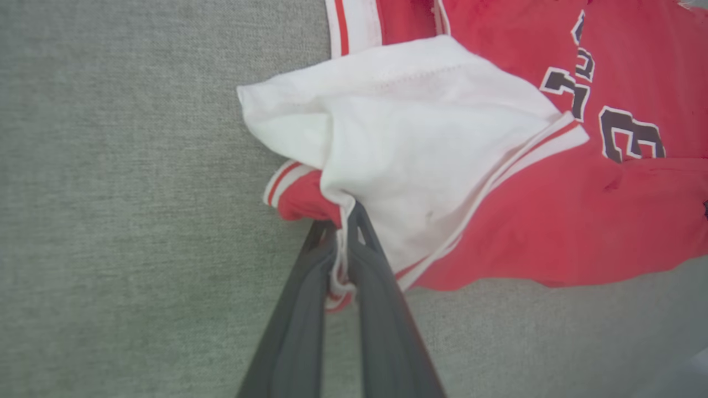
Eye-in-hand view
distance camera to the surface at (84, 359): 9.7 cm
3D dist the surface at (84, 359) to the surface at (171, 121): 9.8 cm
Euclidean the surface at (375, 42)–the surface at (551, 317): 19.4 cm
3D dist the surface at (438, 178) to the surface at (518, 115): 4.8 cm
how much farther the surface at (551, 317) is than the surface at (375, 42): 3.1 cm
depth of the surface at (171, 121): 11.2 cm
